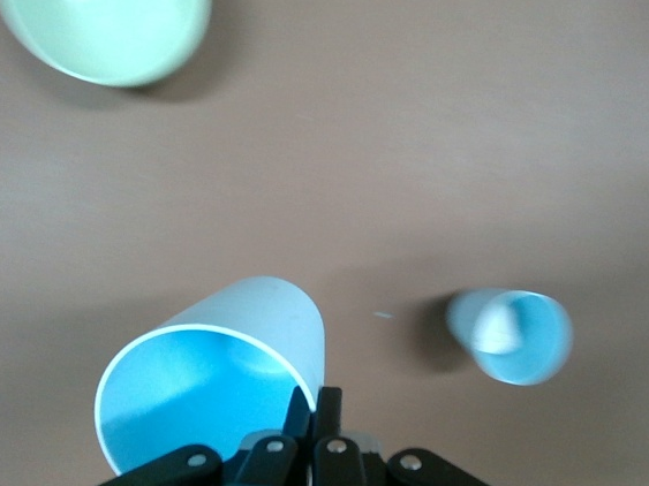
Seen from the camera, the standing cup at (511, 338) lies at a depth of 39.5 centimetres.
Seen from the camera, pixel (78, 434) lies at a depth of 39.6 centimetres.
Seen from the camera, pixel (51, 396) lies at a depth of 39.1 centimetres.
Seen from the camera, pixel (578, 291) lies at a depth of 43.7 centimetres.
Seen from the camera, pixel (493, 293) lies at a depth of 37.7 centimetres.
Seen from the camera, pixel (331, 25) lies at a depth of 39.3 centimetres.
